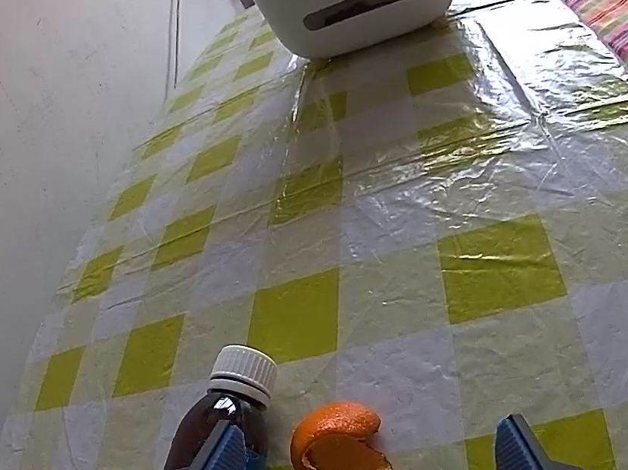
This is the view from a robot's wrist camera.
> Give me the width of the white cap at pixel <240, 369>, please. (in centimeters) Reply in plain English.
The real-world width of the white cap at pixel <240, 369> is close to 2.9 centimeters.
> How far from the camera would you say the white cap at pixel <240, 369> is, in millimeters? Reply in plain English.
Measured from the camera, the white cap at pixel <240, 369> is 207 millimeters away.
